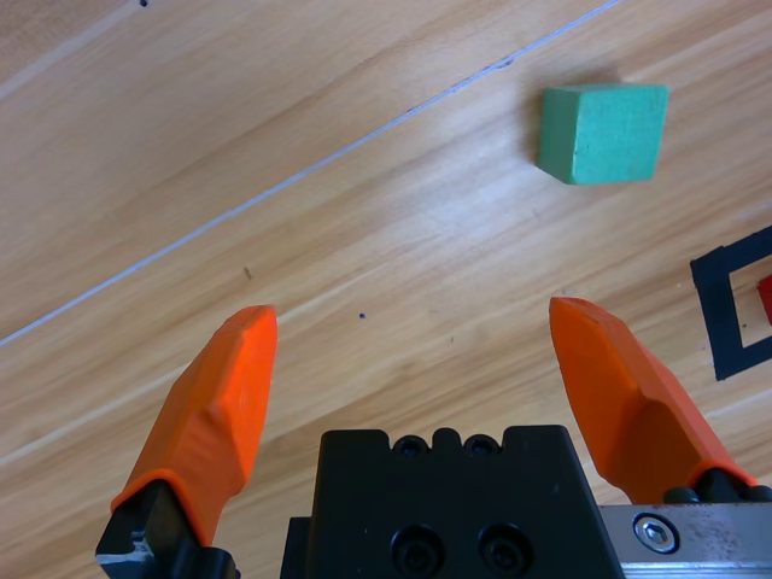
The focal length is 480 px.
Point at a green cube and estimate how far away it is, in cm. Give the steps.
Pixel: (601, 129)
Endpoints: (542, 133), (662, 133)
Apparent size = 662 - 542 = 120 px
Real size: about 5.3 cm
Distance from the camera = focal length * real size / apparent size = 480 * 5.3 / 120 = 21.2 cm
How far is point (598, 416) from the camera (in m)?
0.108
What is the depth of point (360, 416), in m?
0.319
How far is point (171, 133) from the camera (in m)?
0.232
